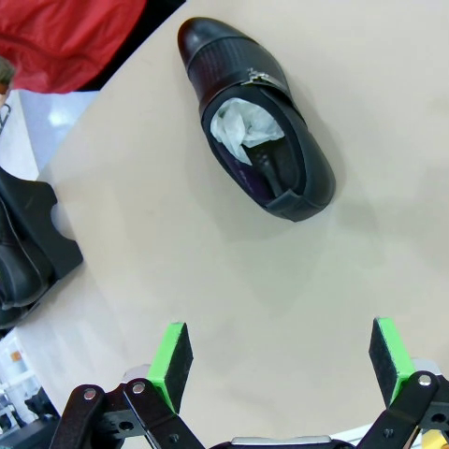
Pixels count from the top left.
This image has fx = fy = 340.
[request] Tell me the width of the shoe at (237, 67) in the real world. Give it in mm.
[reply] 85
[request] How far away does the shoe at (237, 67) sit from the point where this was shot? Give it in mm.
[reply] 293
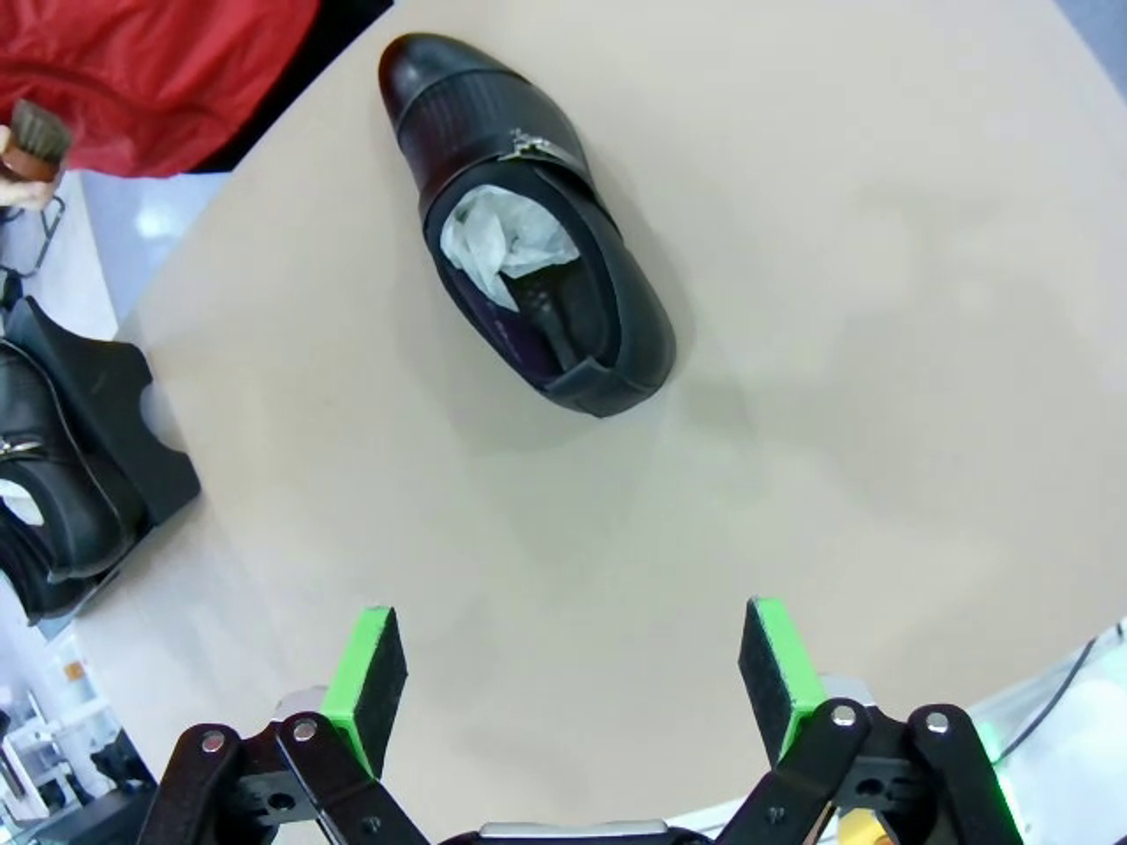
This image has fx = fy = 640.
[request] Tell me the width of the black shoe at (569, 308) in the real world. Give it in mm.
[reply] 86
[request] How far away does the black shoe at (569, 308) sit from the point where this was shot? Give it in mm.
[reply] 336
